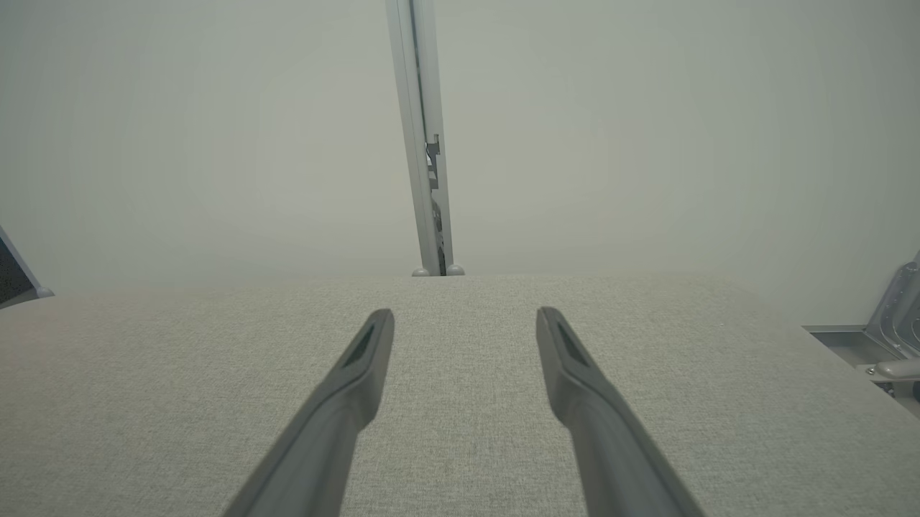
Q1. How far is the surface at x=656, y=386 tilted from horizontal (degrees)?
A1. 0

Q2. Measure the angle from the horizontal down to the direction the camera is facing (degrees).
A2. 24

